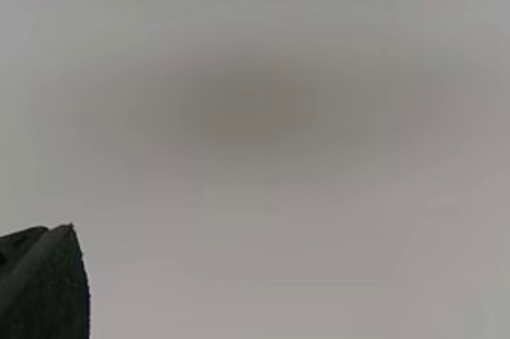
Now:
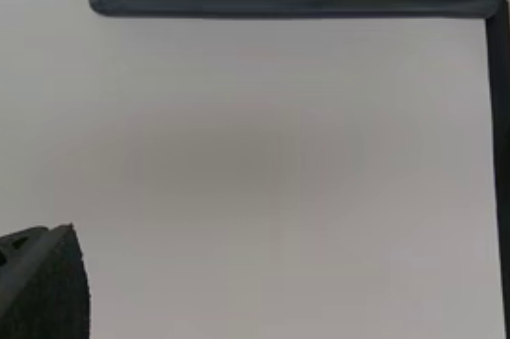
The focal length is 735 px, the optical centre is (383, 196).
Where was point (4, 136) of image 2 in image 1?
out of view
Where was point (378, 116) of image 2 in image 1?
[404, 51]
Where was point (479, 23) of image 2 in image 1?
out of view
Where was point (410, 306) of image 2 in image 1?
[463, 314]
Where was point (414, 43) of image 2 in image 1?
out of view
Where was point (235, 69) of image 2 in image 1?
out of view
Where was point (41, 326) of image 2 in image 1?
on the gripper
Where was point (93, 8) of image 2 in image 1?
out of view
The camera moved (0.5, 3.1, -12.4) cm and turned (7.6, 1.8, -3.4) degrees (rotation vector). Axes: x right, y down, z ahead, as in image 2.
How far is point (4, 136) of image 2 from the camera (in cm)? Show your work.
Same point in image 1: out of view, so can't triangulate
Estimated depth ≈ 47.9 cm
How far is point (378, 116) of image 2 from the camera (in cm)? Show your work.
Same point in image 1: (404, 51)
Lens distortion: small
Without the rotation = (404, 51) rotated by (-7.6, -1.8, 3.4) degrees = (386, 151)
Disparity in y = 151 − 116 = 35 px
Pixels from centre = 151 − 196 = -45 px
Depth = (focal length × move down − pixels from centre × move ahead) ÷ disparity = (735 × 3.1 − (-45) × (-12.4)) ÷ 35 = (2278.5 − 558) ÷ 35 = 1720.5 ÷ 35 = 49.2 cm
